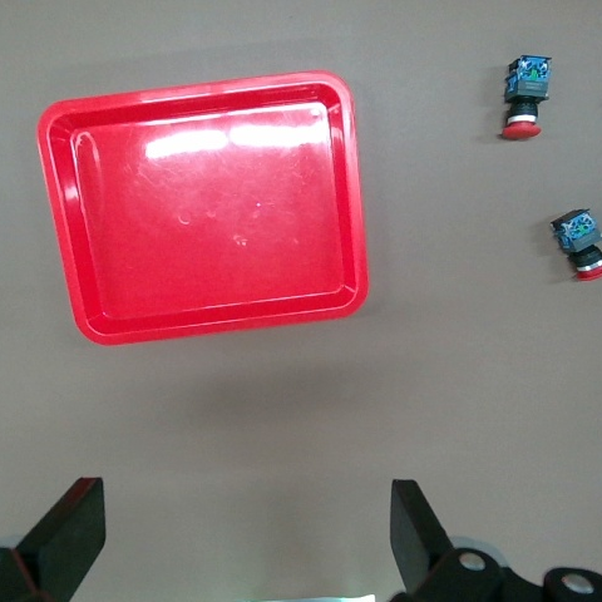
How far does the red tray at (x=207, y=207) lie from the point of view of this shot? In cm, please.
54.8 centimeters
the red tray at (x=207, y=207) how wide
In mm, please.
331 millimeters
